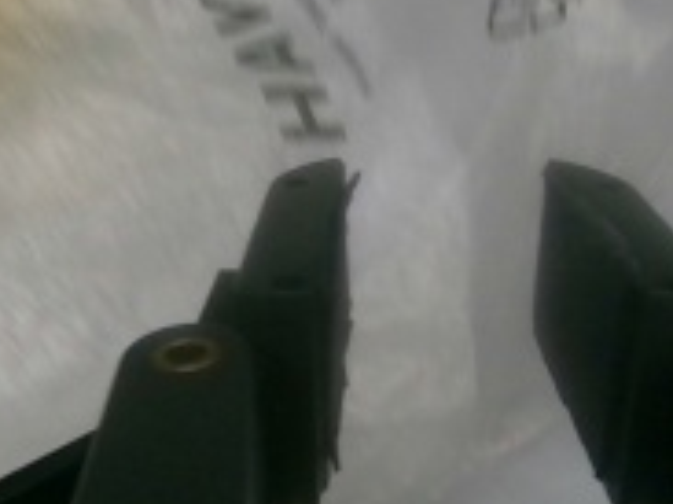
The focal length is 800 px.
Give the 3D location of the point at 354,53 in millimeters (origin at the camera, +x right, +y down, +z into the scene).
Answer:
(5, -49, 196)

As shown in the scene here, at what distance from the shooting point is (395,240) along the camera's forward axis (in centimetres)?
17.5

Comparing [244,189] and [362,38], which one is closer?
[244,189]

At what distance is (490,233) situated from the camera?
177mm

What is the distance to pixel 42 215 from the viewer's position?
0.17 meters

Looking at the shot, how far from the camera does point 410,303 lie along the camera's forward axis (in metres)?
0.17

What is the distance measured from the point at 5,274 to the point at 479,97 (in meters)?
0.11

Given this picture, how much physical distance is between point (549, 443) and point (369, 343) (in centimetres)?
4.1

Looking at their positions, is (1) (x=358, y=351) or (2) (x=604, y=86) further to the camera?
(2) (x=604, y=86)

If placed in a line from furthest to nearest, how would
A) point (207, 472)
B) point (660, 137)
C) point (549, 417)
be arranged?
point (660, 137) > point (549, 417) > point (207, 472)

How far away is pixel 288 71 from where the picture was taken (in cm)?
19.2

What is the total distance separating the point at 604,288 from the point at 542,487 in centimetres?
8.3

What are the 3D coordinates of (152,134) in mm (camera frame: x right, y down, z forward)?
(-41, -27, 181)

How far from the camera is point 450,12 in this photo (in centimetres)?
20.1

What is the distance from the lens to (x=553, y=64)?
19.6 cm

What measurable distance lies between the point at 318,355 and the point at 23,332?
10.1 cm

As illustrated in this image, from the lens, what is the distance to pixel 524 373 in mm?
163

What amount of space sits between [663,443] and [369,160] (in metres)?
0.12

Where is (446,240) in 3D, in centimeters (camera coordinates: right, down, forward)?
(2.5, -0.3, 17.6)

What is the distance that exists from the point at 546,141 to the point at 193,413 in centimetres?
14.4

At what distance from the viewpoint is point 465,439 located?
0.16 meters

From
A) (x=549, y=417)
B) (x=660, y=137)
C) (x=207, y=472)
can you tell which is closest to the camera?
(x=207, y=472)

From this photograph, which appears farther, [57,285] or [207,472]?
[57,285]
